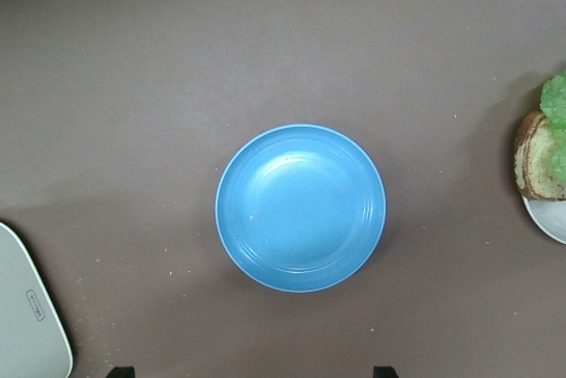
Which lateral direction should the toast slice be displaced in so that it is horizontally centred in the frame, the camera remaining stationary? left
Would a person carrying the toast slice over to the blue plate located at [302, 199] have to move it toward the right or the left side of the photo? left
